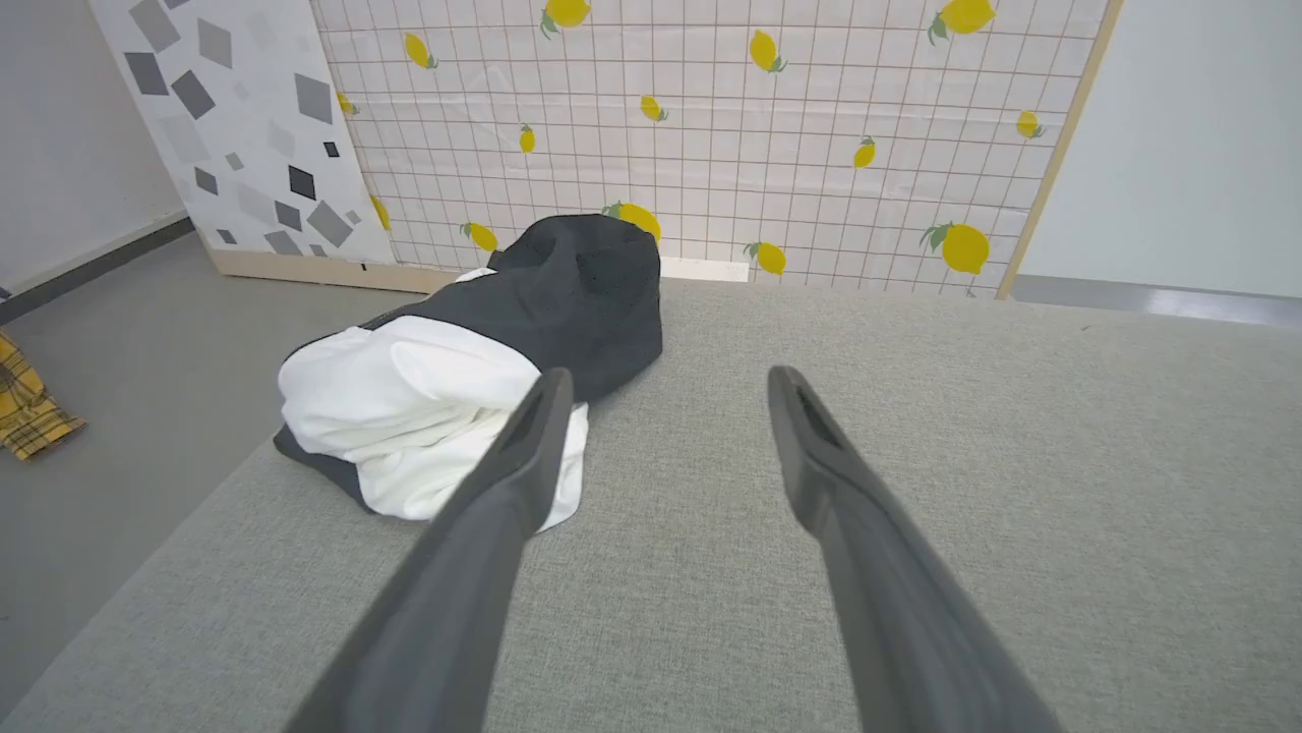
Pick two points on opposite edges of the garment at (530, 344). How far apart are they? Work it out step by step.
Actual size ≈ 23.6 cm
Opposite edges: (306, 464), (658, 276)
Size in the image = √((658 − 306)² + (464 − 276)²) = 399 px
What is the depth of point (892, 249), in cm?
86.6
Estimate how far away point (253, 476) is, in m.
0.288
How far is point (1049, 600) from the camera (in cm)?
21.3
